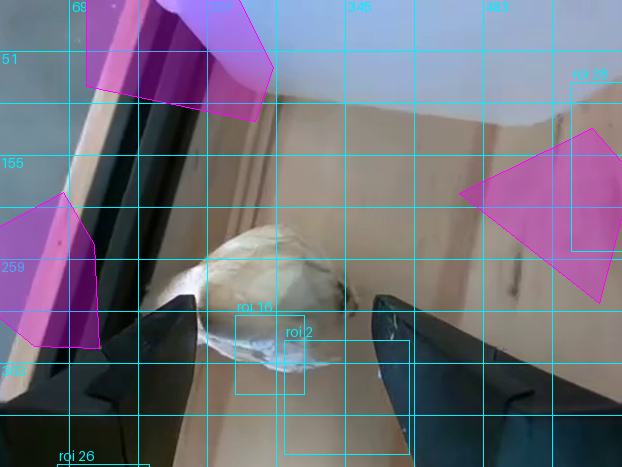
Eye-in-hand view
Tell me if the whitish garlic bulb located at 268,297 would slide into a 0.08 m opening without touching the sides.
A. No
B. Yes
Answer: B
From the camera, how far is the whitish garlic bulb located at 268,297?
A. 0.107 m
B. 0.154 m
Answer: A
